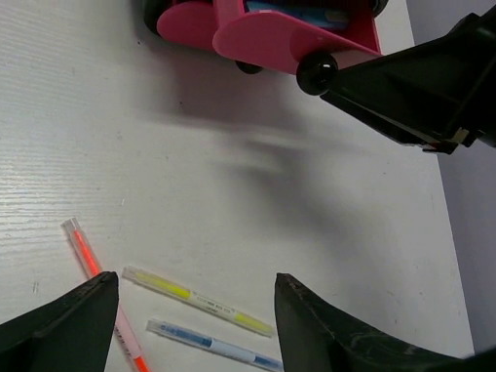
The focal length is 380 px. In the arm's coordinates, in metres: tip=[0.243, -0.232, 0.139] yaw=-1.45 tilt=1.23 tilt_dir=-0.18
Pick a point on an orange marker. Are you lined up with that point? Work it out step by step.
Orange marker: at (80, 243)
Spot straight below the gripper: (75, 300)
Gap right in the picture ≈ -0.002 m
Gap up in the picture ≈ 0.036 m
Picture right, in the arm's axes = (cos(yaw), sin(yaw)) = (cos(-1.45), sin(-1.45)) = (0.121, -0.993)
Picture up, in the arm's axes = (-sin(yaw), cos(yaw)) = (0.993, 0.121)
Move = gap right × picture right + gap up × picture up = -0.002 × (0.121, -0.993) + 0.036 × (0.993, 0.121) = (0.036, 0.006) m
Target = tip + move = (0.243, -0.232) + (0.036, 0.006) = (0.279, -0.226) m
Length of the move = √(0.036² + 0.006²) = 0.036 m
Lined up (within 0.02 m)? 0.036 ≥ 0.02, so no
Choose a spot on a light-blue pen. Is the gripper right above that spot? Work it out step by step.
Light-blue pen: at (167, 329)
Spot straight below the gripper: (75, 300)
Gap right in the picture ≈ 0.068 m
Gap up in the picture ≈ -0.018 m
Picture right, in the arm's axes = (cos(yaw), sin(yaw)) = (cos(-1.45), sin(-1.45)) = (0.121, -0.993)
Picture up, in the arm's axes = (-sin(yaw), cos(yaw)) = (0.993, 0.121)
Move = gap right × picture right + gap up × picture up = 0.068 × (0.121, -0.993) + (-0.018) × (0.993, 0.121) = (-0.010, -0.070) m
Target = tip + move = (0.243, -0.232) + (-0.010, -0.070) = (0.233, -0.302) m
Length of the move = √((-0.010)² + (-0.070)²) = 0.071 m
Lined up (within 0.02 m)? 0.071 ≥ 0.02, so no
